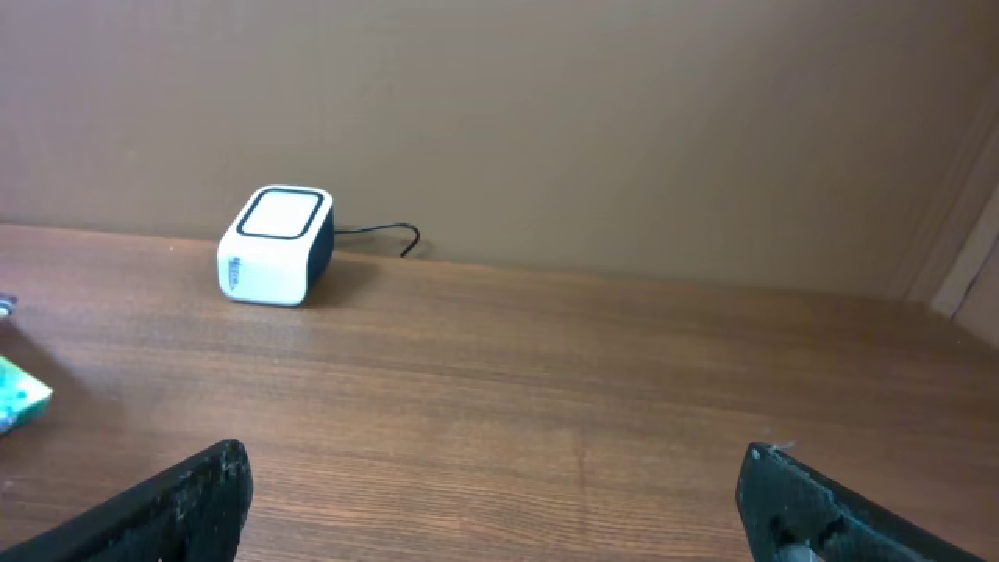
If this photo were printed on thin paper and viewed from the back against a light, which side would the teal box at [25, 395] be on, left or right?
Right.
After the wrist spins the camera 360 degrees about its viewing axis, where does the teal box at [25, 395] appear, right or left?
Left.
